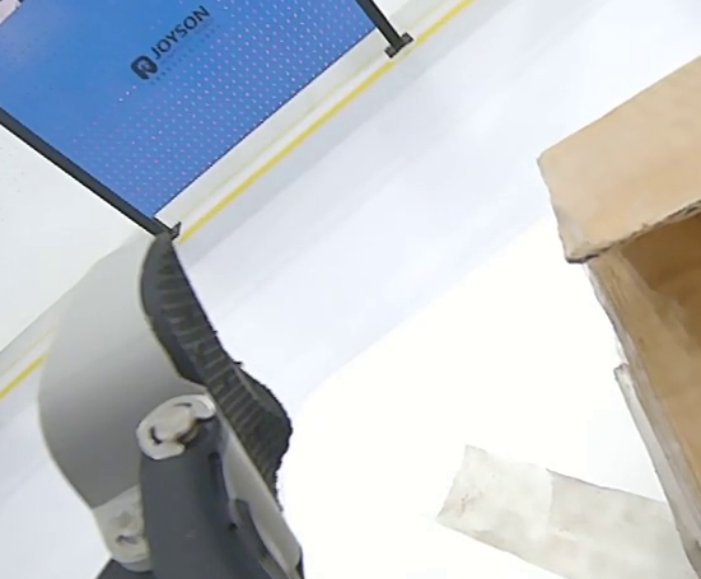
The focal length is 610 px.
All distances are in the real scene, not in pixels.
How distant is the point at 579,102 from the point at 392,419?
1422 millimetres

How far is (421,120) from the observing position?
2.117 metres

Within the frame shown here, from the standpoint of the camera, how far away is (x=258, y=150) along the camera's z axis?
2.910 meters

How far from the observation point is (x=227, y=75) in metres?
2.721

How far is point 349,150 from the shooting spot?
7.683ft

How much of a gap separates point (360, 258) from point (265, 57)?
1.318m

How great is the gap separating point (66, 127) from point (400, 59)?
1.393 metres

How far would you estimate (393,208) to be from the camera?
187.8 cm

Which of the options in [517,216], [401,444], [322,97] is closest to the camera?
[401,444]

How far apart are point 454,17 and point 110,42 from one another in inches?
54.09

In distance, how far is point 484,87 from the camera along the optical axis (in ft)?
6.480

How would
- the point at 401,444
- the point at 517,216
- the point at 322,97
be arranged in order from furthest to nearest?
the point at 322,97 → the point at 517,216 → the point at 401,444

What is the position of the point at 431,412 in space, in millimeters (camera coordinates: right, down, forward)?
(53, 82, 405)

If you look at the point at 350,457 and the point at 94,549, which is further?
the point at 94,549

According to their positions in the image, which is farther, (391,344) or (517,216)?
(517,216)

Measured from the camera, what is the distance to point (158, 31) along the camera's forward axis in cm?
259.4

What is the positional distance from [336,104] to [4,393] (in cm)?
203.0

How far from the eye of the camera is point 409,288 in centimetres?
158.1

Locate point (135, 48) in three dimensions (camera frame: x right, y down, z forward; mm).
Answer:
(-851, -961, 2623)

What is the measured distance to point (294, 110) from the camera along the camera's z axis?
2.872m

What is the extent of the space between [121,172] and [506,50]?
1.761m

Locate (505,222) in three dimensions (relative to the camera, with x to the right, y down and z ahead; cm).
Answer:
(37.9, -16.7, 148.1)
